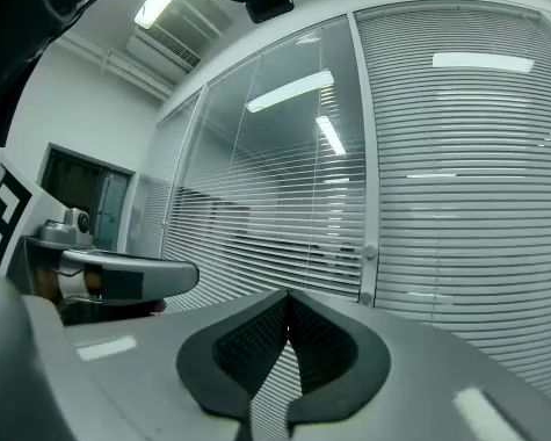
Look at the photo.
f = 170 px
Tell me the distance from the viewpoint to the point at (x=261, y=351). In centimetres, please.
I'd say 8.7 centimetres.
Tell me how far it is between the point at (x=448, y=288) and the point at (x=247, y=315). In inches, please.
It comes to 17.3 inches.
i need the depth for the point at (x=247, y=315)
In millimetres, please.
Estimated at 82 millimetres.
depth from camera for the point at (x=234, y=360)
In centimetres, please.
Roughly 7.0 centimetres from the viewpoint.
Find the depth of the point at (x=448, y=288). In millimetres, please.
It's roughly 265 millimetres from the lens.
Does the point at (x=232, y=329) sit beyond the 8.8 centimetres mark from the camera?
no
